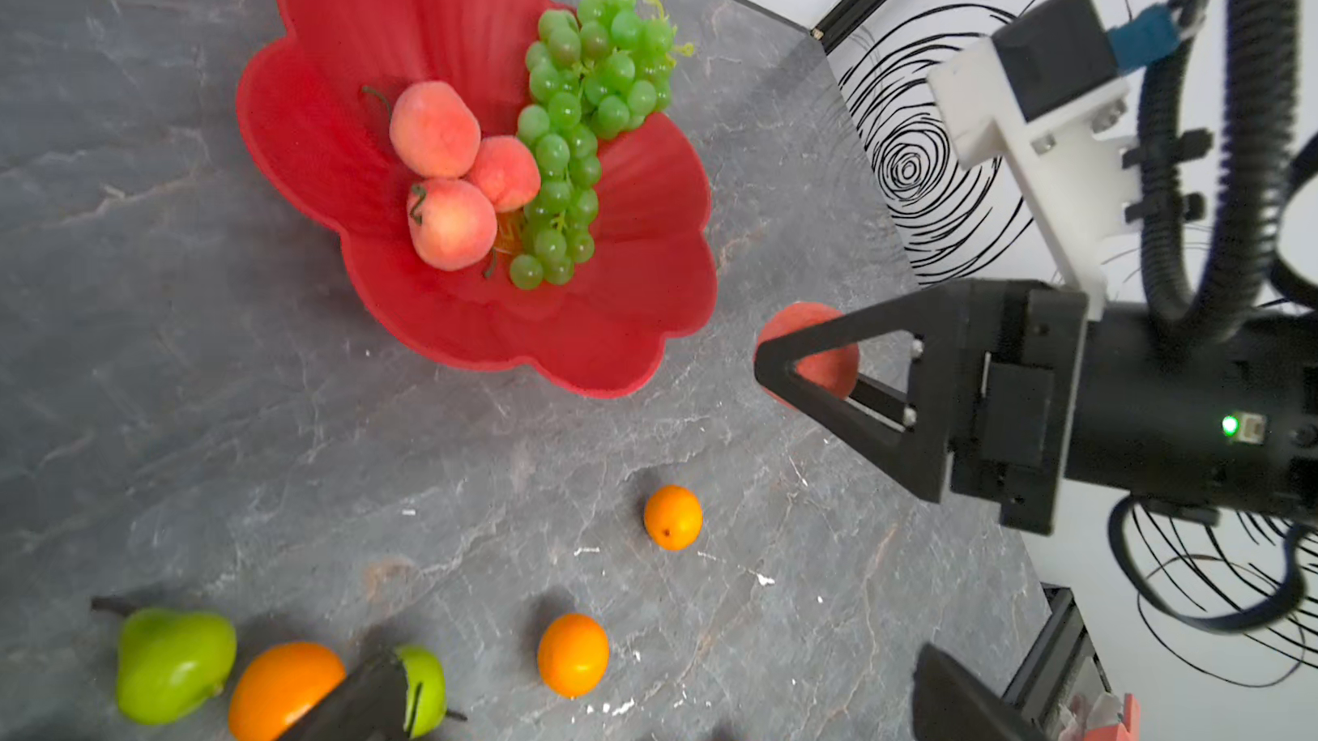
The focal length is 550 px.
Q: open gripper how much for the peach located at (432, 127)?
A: 3.9 centimeters
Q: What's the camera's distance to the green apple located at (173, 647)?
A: 16.8 centimeters
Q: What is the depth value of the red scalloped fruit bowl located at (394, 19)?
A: 28.8 centimeters
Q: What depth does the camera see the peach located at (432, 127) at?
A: 25.5 centimeters
